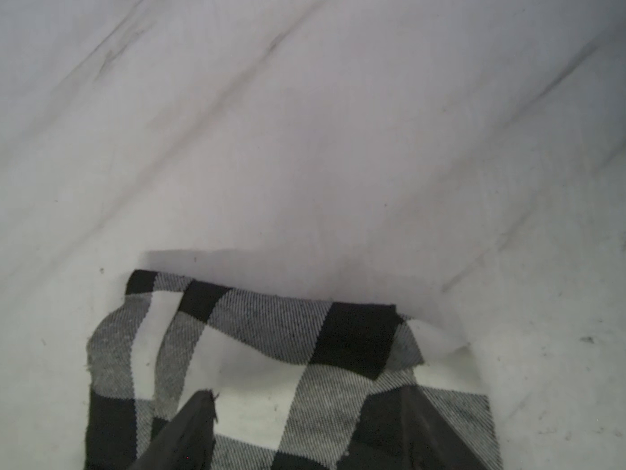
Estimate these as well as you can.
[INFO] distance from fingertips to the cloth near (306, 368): 0.026 meters.
